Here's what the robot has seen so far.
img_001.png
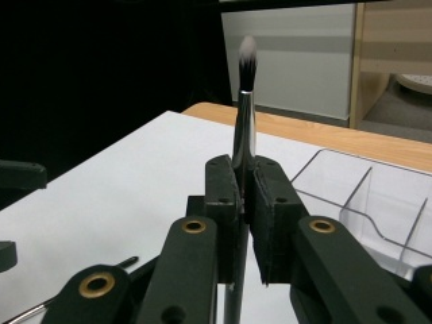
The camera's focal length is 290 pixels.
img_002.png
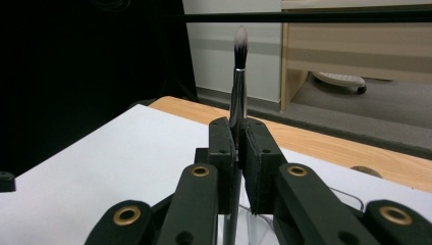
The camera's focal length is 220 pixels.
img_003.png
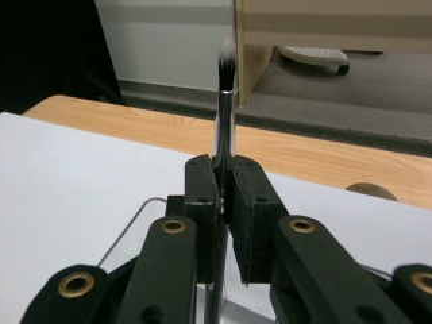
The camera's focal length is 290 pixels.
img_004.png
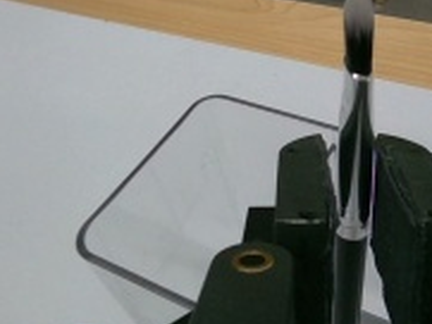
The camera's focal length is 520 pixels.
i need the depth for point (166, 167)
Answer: 15 cm
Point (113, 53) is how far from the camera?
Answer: 37 cm
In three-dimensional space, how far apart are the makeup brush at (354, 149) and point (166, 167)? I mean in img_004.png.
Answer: 7 cm
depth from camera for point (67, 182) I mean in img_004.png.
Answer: 30 cm
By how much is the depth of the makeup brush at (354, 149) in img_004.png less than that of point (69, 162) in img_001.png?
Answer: 108 cm
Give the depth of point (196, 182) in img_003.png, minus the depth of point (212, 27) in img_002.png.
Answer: -141 cm
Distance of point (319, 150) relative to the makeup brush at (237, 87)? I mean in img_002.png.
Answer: 38 cm
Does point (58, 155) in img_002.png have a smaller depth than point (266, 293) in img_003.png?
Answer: no
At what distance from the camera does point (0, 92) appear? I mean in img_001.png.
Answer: 91 cm
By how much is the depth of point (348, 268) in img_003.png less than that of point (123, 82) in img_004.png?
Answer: 29 cm
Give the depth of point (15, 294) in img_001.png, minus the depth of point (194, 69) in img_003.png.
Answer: -114 cm
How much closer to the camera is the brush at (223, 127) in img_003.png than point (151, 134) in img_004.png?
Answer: 21 cm
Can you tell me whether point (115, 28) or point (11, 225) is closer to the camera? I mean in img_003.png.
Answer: point (11, 225)
